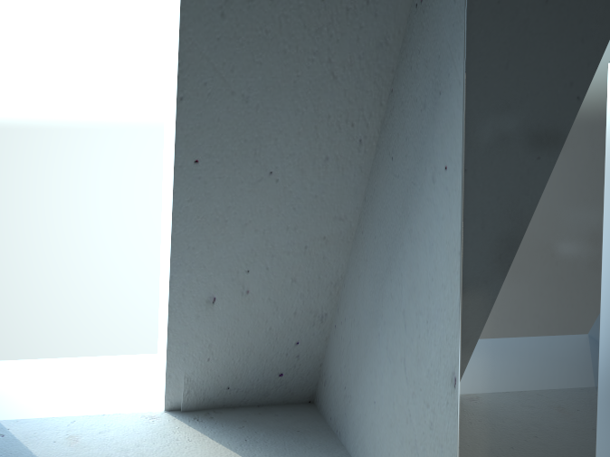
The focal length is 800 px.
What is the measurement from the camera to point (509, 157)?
1.18m

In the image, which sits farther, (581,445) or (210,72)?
(210,72)

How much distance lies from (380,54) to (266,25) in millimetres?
244

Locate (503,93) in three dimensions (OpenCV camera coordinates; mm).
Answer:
(288, -196, 1185)

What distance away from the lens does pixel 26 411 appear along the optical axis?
2.26 metres

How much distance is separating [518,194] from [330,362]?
1142mm

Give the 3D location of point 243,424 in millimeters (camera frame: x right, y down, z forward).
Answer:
(-171, 537, 2215)

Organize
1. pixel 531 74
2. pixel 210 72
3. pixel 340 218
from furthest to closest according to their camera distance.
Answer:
1. pixel 340 218
2. pixel 210 72
3. pixel 531 74

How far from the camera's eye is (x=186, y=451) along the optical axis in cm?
203

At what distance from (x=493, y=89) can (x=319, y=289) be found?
95cm

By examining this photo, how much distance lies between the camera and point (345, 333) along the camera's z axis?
2.04 m

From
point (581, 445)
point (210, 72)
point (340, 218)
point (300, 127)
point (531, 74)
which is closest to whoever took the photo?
point (581, 445)

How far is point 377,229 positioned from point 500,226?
0.57 metres

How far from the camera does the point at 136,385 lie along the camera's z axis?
2.44m

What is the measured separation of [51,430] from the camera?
7.02 ft

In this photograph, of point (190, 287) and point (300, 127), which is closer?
point (300, 127)

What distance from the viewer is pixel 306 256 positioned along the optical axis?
196 centimetres

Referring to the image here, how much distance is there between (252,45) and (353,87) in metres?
0.24

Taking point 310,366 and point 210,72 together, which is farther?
point 310,366

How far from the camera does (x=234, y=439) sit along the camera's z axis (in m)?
2.11

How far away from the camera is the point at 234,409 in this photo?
7.65ft

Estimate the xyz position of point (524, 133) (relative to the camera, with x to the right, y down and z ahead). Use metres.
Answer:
(0.30, -0.13, 1.13)

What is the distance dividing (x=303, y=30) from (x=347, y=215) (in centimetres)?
52
